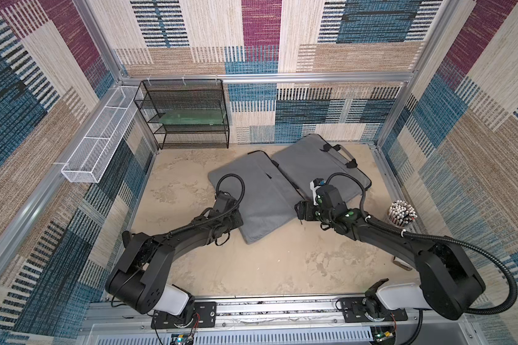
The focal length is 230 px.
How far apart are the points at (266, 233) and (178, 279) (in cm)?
34.9
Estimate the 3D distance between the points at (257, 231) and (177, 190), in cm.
43.1
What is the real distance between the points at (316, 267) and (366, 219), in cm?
34.3
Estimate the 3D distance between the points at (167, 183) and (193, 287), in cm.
48.5
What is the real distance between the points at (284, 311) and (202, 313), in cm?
26.7
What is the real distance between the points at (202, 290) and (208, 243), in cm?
26.0
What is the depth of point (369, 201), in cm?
101.9
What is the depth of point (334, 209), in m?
0.682
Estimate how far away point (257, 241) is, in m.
0.893
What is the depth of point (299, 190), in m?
1.035
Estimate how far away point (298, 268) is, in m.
0.846
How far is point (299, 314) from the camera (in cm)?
76.0
